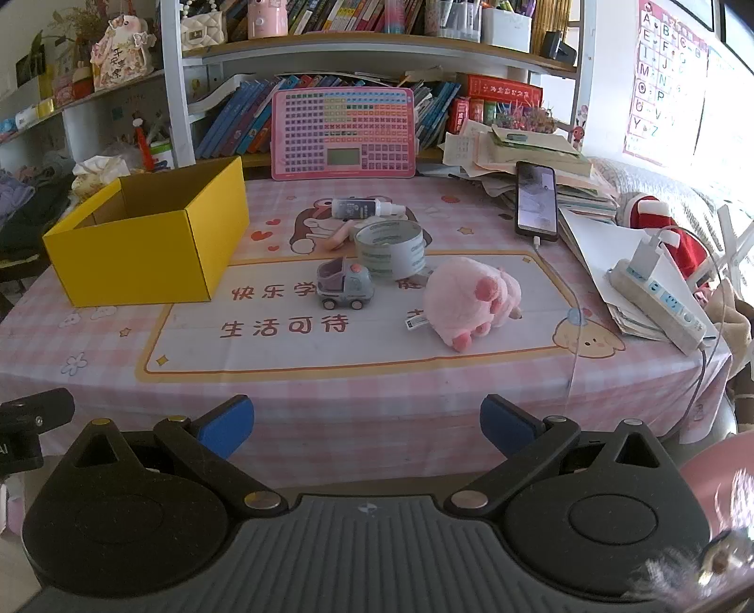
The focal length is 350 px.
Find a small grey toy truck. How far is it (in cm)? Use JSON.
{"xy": [345, 285], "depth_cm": 37.1}
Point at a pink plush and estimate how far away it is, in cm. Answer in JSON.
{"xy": [471, 300], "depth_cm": 30.4}
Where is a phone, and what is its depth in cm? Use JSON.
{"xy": [537, 198], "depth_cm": 52.8}
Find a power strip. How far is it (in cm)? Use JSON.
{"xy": [665, 302], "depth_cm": 34.6}
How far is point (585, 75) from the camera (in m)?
0.571
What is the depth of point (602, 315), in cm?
38.2
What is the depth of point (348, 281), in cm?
36.8
